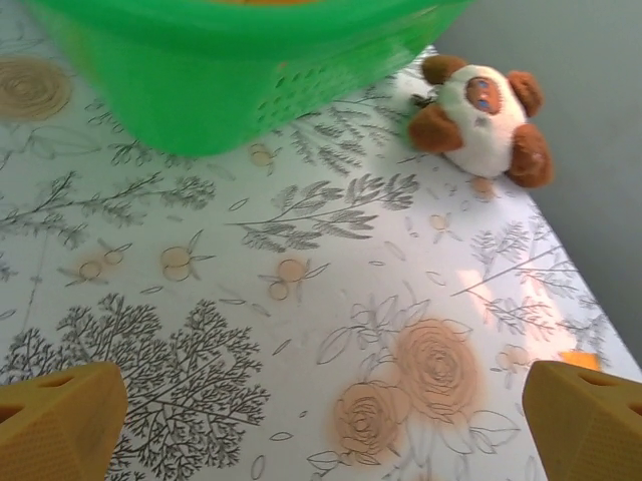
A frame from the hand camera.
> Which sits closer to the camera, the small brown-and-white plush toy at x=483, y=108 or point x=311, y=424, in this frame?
point x=311, y=424
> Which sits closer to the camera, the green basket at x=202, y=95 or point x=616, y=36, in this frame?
green basket at x=202, y=95
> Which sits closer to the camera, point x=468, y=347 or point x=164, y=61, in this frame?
point x=164, y=61
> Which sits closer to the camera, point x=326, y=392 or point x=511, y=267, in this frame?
point x=326, y=392
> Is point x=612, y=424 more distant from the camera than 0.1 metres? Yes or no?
no
